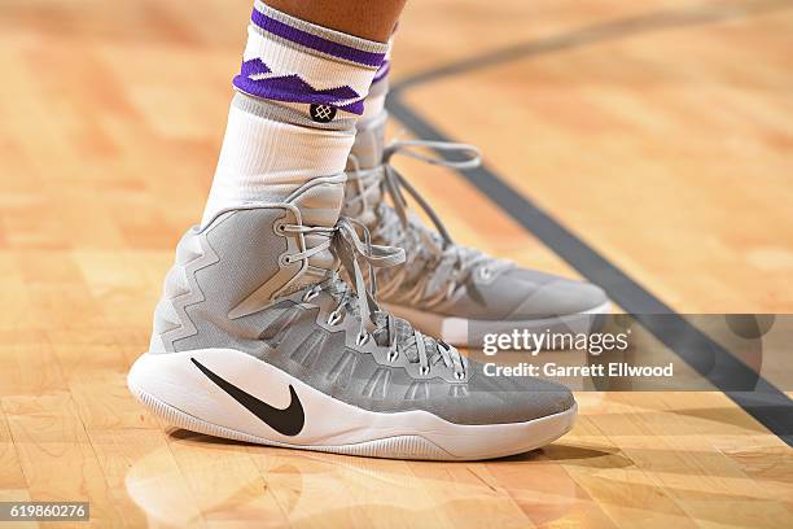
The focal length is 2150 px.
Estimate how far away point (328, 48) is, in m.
1.51
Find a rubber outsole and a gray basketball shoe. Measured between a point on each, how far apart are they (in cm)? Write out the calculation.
Rubber outsole: pixel (356, 445), depth ≈ 155.8 cm
Gray basketball shoe: pixel (321, 346), depth ≈ 157.0 cm
Gap in the image plane ≈ 7.6 cm
Depth gap = 157.0 − 155.8 = 1.2 cm
Total distance = √(gap in the image plane² + depth gap²) = √(7.6² + 1.2²) = 7.7 cm
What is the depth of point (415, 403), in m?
1.55
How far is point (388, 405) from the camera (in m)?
1.56
